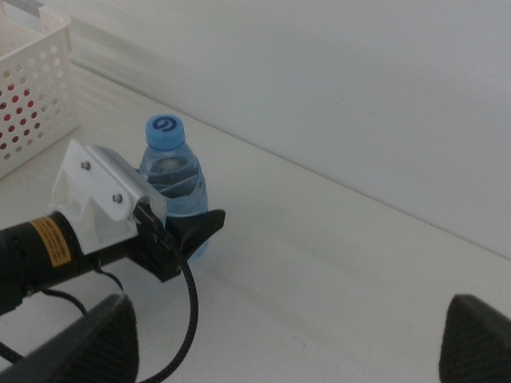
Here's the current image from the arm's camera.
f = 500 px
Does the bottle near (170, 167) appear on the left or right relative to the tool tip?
Left

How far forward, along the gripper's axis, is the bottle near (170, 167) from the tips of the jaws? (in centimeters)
30 cm

